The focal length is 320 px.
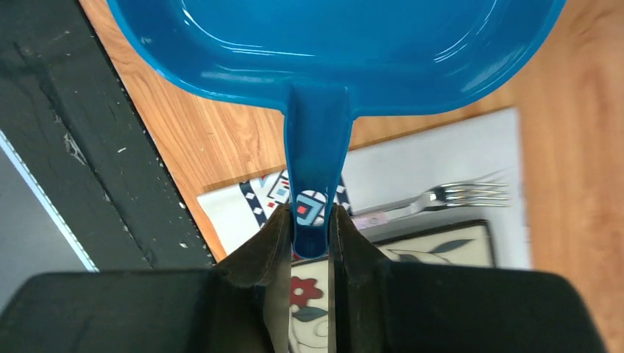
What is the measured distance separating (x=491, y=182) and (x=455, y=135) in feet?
0.182

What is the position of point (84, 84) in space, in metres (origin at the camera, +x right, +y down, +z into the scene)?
(-0.187, -0.075, 0.260)

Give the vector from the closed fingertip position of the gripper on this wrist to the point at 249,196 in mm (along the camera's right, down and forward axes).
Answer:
(-47, 2, 133)

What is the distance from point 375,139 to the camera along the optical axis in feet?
0.887

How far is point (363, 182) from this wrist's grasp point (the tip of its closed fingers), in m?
0.141

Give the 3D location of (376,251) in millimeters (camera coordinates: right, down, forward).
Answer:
(20, 22, 91)

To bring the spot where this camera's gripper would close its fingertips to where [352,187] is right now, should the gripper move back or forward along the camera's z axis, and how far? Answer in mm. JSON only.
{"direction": "forward", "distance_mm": 132}

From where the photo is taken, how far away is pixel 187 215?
0.301m

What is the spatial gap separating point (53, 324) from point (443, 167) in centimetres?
28.0

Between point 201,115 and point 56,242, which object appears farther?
point 56,242

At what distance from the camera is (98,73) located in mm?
257

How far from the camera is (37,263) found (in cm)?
32.1

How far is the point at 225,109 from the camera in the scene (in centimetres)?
26.6

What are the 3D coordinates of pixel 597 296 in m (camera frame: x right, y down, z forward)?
(0.293, 0.123, 0.318)

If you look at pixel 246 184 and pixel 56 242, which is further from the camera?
pixel 56 242

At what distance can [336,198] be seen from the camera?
0.285 metres

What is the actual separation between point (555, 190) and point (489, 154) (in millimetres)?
76

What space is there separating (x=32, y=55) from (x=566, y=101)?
1.419 feet

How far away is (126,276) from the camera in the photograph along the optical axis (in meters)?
0.035

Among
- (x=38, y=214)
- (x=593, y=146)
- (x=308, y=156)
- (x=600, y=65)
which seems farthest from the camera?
(x=38, y=214)

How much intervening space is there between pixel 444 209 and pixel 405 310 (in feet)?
0.908

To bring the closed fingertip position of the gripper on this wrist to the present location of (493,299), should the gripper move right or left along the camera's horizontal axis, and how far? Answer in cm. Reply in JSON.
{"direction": "right", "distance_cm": 2.5}

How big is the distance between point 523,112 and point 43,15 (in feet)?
1.277

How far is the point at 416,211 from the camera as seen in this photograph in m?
0.286

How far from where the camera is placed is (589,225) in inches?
11.47

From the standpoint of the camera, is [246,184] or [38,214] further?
[38,214]

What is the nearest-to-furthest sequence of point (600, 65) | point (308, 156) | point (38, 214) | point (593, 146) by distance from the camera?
point (308, 156) < point (600, 65) < point (593, 146) < point (38, 214)
